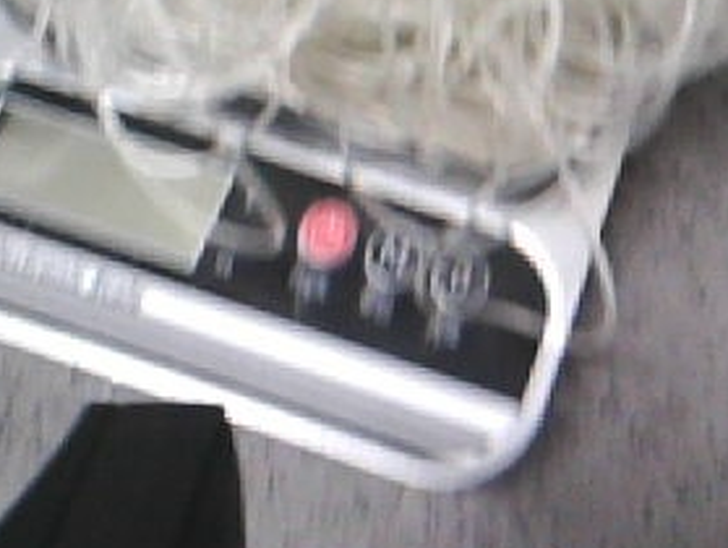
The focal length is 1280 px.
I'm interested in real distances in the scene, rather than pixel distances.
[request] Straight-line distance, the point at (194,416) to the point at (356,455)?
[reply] Measured in 3D, the distance from the point at (194,416) to the point at (356,455) is 15.0 centimetres.
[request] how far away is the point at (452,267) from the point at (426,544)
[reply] Between the point at (426,544) and the point at (452,267), the distance is 5.6 centimetres.
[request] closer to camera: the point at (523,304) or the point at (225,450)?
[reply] The nearer to the camera, of the point at (523,304) and the point at (225,450), is the point at (225,450).
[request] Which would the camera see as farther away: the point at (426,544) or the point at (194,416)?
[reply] Depth comparison of the point at (426,544) and the point at (194,416): the farther is the point at (426,544).
